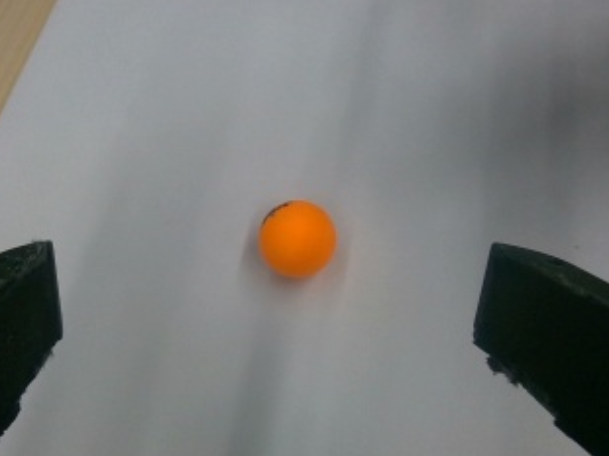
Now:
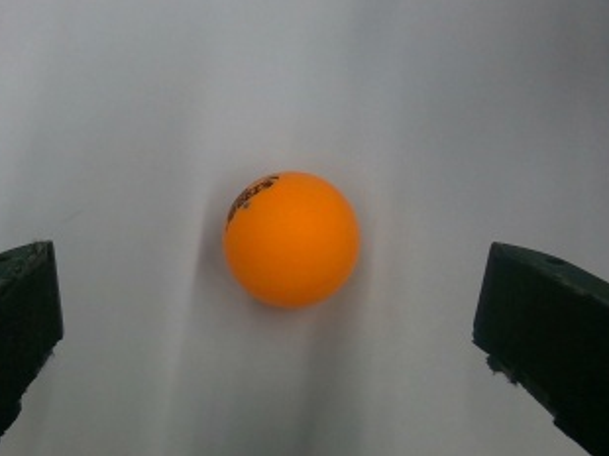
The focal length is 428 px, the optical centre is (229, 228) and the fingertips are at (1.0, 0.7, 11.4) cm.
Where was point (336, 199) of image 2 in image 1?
[324, 218]
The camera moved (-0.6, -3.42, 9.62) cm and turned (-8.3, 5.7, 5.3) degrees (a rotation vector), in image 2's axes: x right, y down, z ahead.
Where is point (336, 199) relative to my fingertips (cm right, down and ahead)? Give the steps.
Match in image 1: (324, 218)
Lens distortion: small
Without the rotation = (324, 218) rotated by (8.3, -5.7, -5.3) degrees = (277, 149)
Disparity in x = 277 - 336 = -59 px
Pixels from centre = 277 - 229 = 48 px
Depth = (focal length × move right - pixels from centre × move ahead) / disparity = (428 × (-0.6) - 48 × 9.62) / (-59) = (-256.8 - 461.76) / (-59) = -718.56 / (-59) = 12.2 cm
Right of the camera = (x - centre x) × depth / focal length = (336 - 229) × 12.2 / 428 = 3.0 cm
Down from the camera = (y - centre y) × depth / focal length = (199 - 228) × 12.2 / 428 = -0.8 cm
From the fingertips = (right, down, depth) - fingertips = (3.0, -0.8, 12.2) - (1.0, 0.7, 11.4) = (2.0, -1.5, 0.8) cm
Between the fingers? maybe
